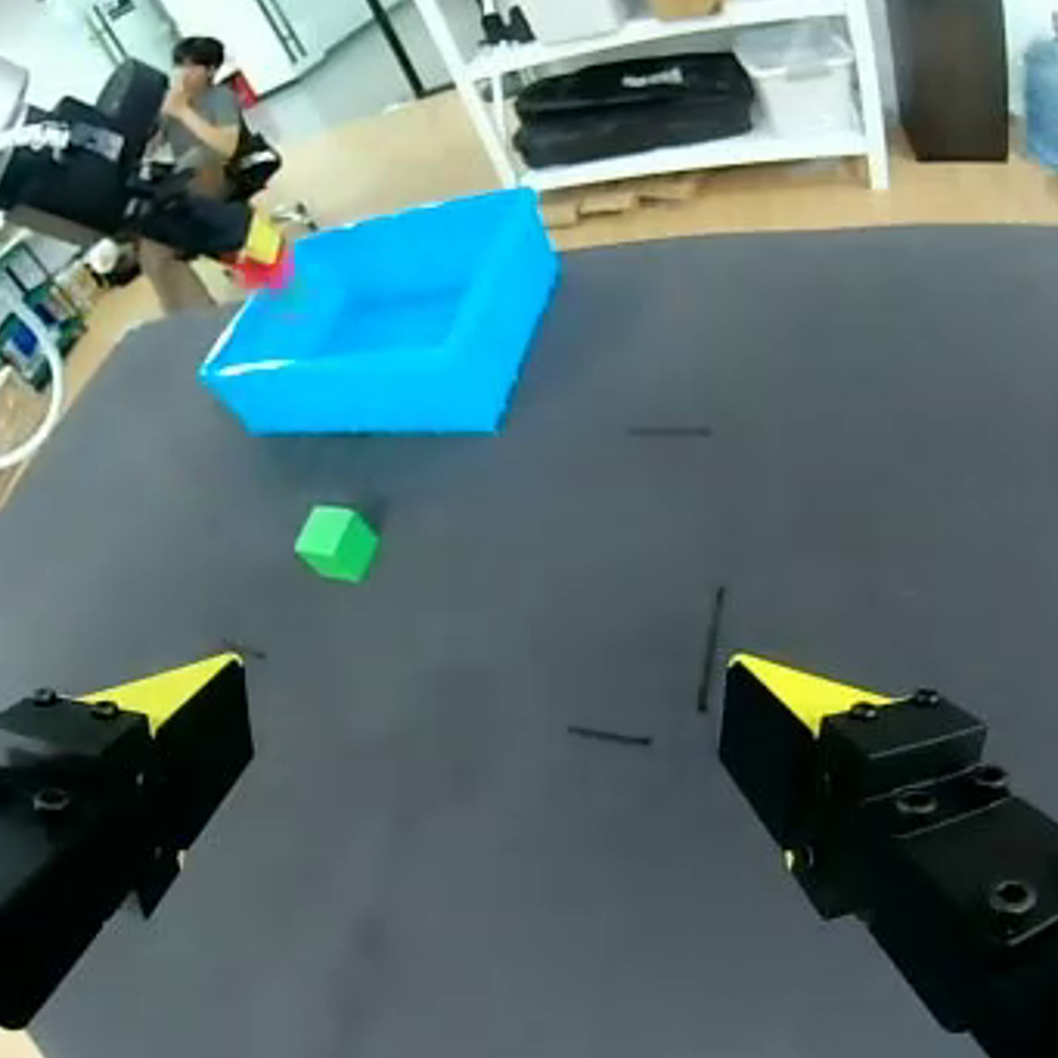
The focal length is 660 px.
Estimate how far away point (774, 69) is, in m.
1.398
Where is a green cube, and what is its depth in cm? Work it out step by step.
Location: (339, 541)
Edges: (304, 525), (373, 560)
Span in the image = sqrt((373 - 304)^2 + (560 - 525)^2) = 77 px
Physical span ≈ 4.4 cm
Distance = focal length * physical span / span in the image = 660 * 4.4 / 77 = 37.7 cm
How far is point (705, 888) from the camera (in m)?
0.194
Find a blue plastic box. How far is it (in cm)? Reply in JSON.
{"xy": [401, 324], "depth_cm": 51.1}
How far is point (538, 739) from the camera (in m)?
0.261
